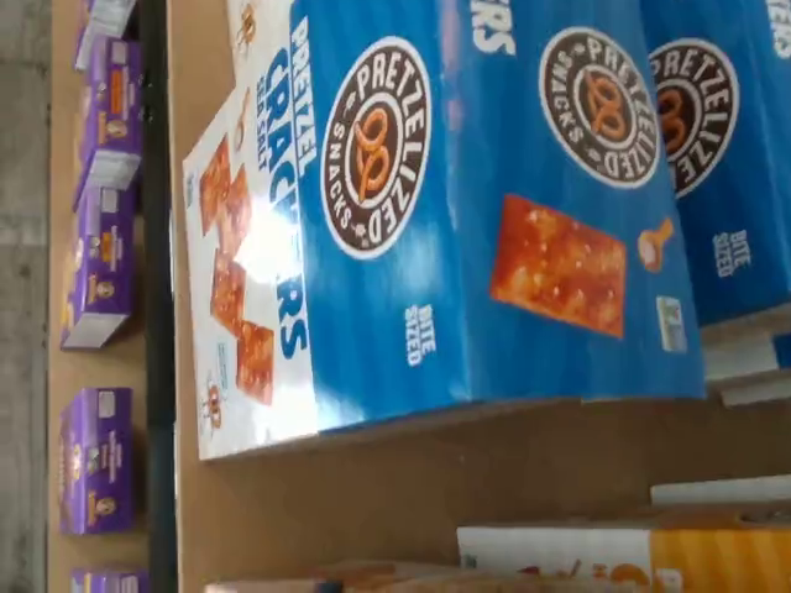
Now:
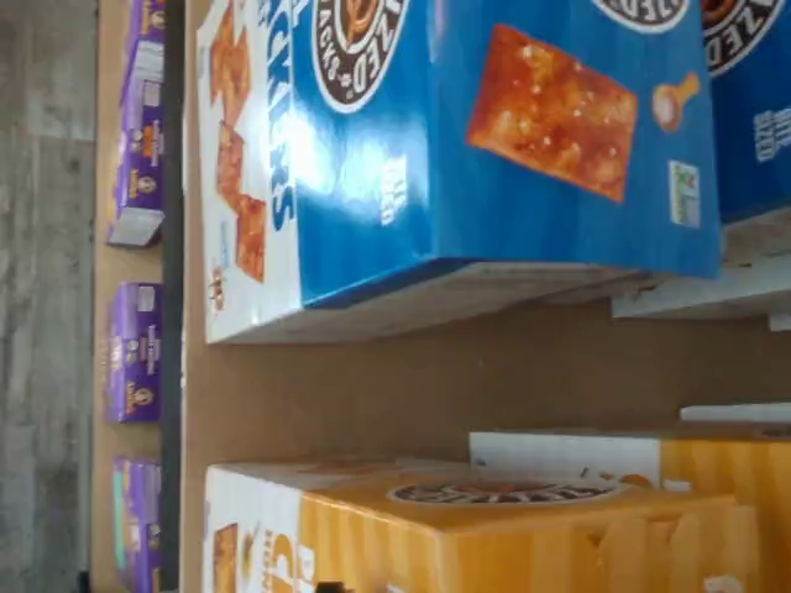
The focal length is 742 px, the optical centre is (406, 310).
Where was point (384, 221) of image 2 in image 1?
[412, 362]
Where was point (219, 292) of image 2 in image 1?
[215, 411]
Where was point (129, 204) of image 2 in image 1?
[87, 309]
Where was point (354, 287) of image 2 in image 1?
[380, 418]
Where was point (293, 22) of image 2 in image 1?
[299, 172]
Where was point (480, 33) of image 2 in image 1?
[492, 202]
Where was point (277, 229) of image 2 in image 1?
[287, 356]
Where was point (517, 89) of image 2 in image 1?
[528, 248]
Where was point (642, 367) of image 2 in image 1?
[612, 451]
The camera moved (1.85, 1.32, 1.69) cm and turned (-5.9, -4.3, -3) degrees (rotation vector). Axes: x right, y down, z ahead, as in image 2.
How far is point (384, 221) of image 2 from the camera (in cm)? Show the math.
Same point in image 1: (412, 362)
Lens distortion: small
Without the rotation = (412, 362) rotated by (5.9, 4.3, 3) degrees = (467, 287)
Parallax in x = 467 - 384 = 83 px
Pixels from centre = 467 - 406 = 61 px
Depth = (focal length × move right - pixels from centre × move ahead) / parallax = (742 × 1.85 - 61 × 1.69) / 83 = (1372.7 - 103.09) / 83 = 1269.61 / 83 = 15.3 cm
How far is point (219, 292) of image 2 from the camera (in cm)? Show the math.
Same point in image 1: (215, 411)
Lens distortion: small
Without the rotation = (215, 411) rotated by (5.9, 4.3, 3) degrees = (272, 325)
Parallax in x = 272 - 219 = 53 px
Pixels from centre = 272 - 406 = -134 px
Depth = (focal length × move right - pixels from centre × move ahead) / parallax = (742 × 1.85 - (-134) × 1.69) / 53 = (1372.7 - (-226.46)) / 53 = 1599.16 / 53 = 30.2 cm
